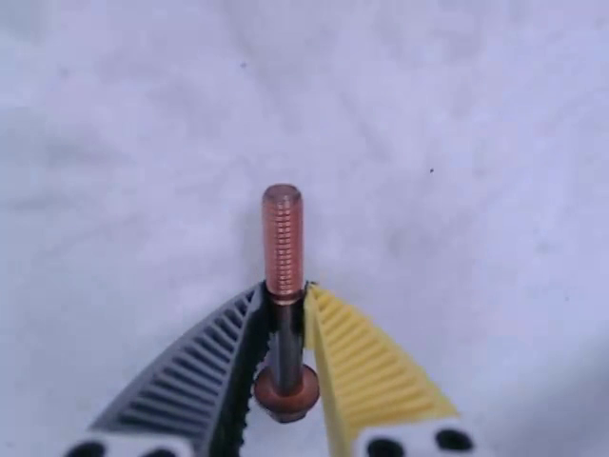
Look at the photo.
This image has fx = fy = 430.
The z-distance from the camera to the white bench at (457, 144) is 13.1 centimeters.
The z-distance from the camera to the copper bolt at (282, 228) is 10.5 centimeters.
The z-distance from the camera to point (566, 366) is 18.6 centimeters.
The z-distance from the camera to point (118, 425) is 7.8 centimeters.
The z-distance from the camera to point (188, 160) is 11.1 centimeters.
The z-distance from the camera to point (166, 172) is 11.1 centimeters.
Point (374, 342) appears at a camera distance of 10.2 centimeters.
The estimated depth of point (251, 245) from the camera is 12.5 centimeters.
